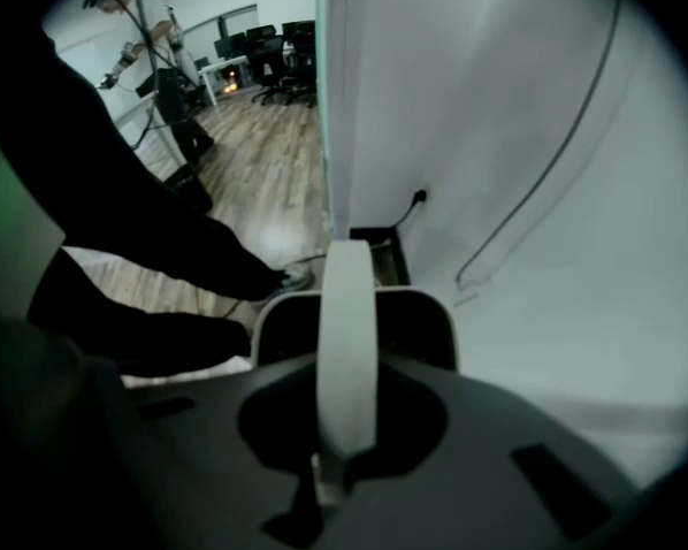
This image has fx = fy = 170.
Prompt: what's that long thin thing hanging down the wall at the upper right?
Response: a dark cable

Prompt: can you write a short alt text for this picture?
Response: a wide-angle view from a gripper beside a white wall, with someone's dark-clothed legs close by and an office behind.

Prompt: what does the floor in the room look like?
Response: light wood-look planks

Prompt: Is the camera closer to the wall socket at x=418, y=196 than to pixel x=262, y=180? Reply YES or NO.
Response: YES

